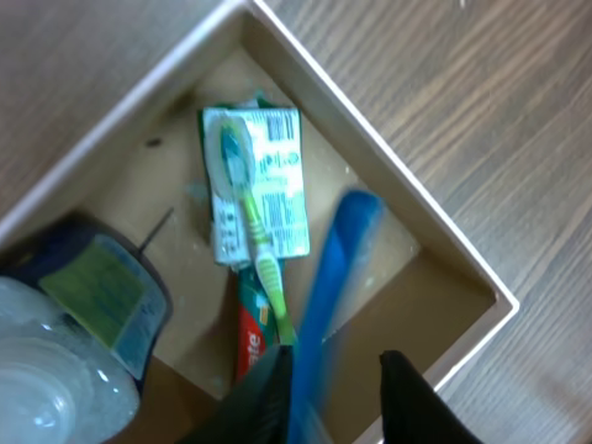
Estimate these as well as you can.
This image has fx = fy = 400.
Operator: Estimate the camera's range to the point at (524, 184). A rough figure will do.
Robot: It's about 0.29 metres away.
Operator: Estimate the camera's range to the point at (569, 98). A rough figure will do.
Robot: It's about 0.28 metres away.
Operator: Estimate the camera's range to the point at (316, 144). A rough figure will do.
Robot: It's about 0.26 metres away.
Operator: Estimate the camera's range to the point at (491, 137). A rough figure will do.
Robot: It's about 0.27 metres away.
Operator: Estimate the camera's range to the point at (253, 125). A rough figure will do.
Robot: It's about 0.23 metres away.
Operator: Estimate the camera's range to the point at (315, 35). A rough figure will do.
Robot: It's about 0.24 metres away.
